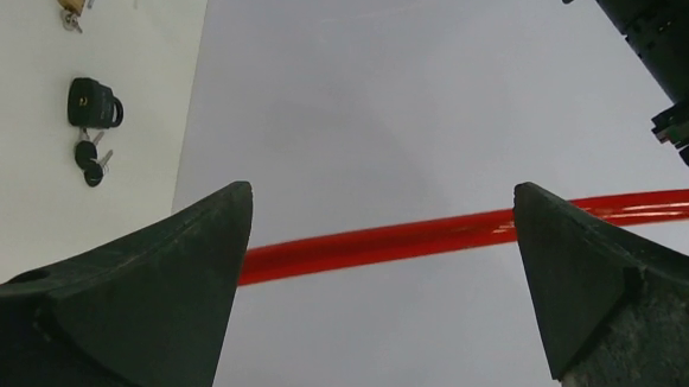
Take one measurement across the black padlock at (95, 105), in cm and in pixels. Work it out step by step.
Actual span ~ 5.5 cm
Opposite edges: (95, 81), (95, 128)
Span in the image = 128 - 81 = 47 px
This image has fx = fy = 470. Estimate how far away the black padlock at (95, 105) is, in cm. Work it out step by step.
Depth = focal length * actual span / span in the image = 470 * 5.5 / 47 = 55.0 cm
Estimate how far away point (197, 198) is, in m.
0.77
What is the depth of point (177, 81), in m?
0.79
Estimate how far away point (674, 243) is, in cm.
71.1
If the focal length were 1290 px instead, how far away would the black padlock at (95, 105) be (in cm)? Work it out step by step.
Depth = focal length * actual span / span in the image = 1290 * 5.5 / 47 = 151.0 cm
